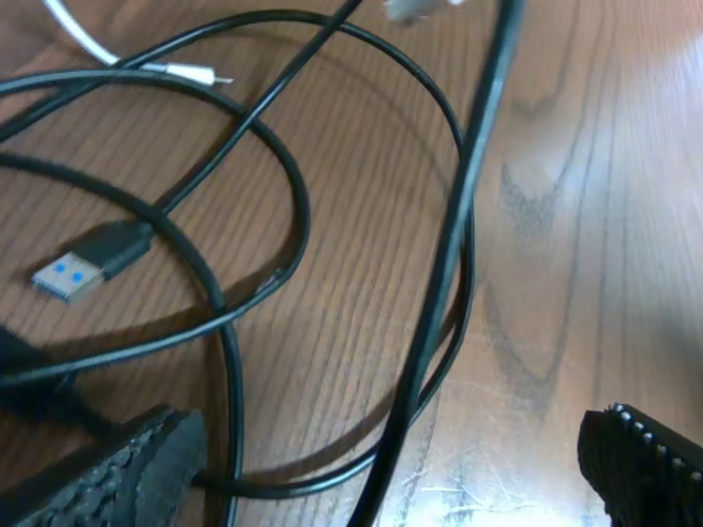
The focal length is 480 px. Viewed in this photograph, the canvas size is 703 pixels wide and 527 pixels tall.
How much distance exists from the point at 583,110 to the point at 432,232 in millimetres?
184

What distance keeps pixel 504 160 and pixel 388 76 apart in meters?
0.08

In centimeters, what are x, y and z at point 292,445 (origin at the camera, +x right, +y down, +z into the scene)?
(-1.9, 5.9, 15.5)

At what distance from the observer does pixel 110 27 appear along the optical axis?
0.19 m

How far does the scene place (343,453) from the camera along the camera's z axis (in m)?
0.16

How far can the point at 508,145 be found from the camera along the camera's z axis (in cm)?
26.4

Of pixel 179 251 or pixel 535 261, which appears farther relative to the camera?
pixel 535 261

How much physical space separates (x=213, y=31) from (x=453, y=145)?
12.3 centimetres

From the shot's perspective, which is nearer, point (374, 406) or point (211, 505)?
point (211, 505)

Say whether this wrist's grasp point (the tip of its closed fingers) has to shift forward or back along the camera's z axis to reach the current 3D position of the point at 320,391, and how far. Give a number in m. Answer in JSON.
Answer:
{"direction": "forward", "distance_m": 0.071}

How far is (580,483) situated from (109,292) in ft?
0.64

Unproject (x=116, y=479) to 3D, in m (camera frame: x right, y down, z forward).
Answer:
(-0.034, 0.031, 0.071)

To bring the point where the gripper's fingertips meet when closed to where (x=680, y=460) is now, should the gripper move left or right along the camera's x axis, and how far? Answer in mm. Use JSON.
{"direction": "right", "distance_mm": 40}

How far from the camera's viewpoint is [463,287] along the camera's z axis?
8.18 inches

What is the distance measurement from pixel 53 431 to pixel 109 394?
0.050ft

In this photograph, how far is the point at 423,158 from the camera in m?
0.23

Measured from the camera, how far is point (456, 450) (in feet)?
0.58

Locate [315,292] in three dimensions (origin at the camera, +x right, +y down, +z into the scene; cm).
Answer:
(-1.3, 1.1, 18.1)

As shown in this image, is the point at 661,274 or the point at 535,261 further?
the point at 661,274

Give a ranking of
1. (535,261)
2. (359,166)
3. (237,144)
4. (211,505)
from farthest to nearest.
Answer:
(535,261), (359,166), (237,144), (211,505)

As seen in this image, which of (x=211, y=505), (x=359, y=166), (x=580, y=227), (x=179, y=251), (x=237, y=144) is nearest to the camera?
(x=211, y=505)

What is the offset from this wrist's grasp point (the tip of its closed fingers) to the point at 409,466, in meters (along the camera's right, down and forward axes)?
(0.013, 0.038, 0.071)

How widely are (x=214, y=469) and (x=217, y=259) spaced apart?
2.68 inches

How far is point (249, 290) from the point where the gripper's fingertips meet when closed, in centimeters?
9.1

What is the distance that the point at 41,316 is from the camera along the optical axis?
0.14 m

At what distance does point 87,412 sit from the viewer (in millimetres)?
135

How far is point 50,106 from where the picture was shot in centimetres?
16.8
